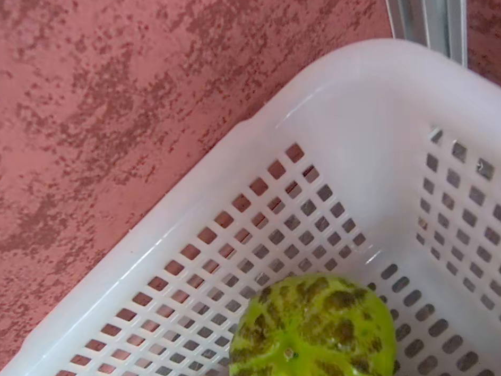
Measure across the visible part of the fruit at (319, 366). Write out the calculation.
Physical span ≈ 6.9 cm
Endpoints: (230, 366), (392, 366)
Span in the image = 392 - 230 = 162 px
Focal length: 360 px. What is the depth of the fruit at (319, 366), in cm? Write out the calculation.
Depth = focal length × physical span / span in the image = 360 × 6.9 / 162 = 15.3 cm
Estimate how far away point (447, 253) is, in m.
0.17
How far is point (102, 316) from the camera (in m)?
0.16
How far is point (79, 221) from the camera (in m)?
0.20
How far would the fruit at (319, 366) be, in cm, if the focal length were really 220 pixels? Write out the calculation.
Depth = focal length × physical span / span in the image = 220 × 6.9 / 162 = 9.4 cm
